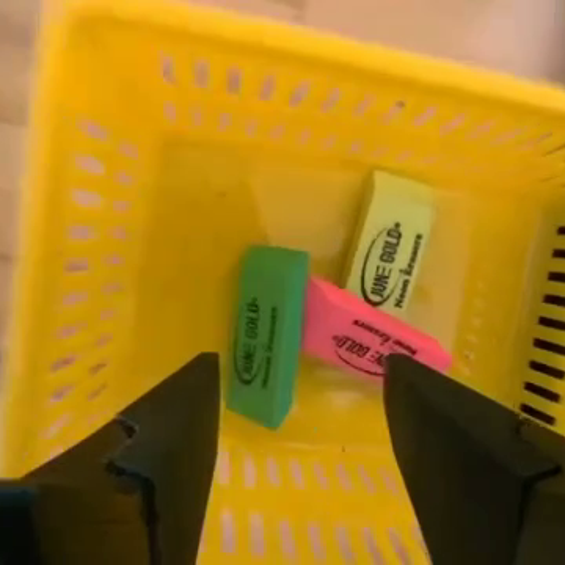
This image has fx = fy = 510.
<question>Would the green eraser near (264, 333) make it through a 0.3 inches-wide passage?</question>
<answer>Nope</answer>
<question>Along its longest axis, how long is the green eraser near (264, 333)?</question>
<answer>1.9 inches end to end.</answer>
<question>how far is it the yellow eraser near (388, 248) to the pink eraser near (361, 344)</question>
<answer>approx 1.2 inches</answer>
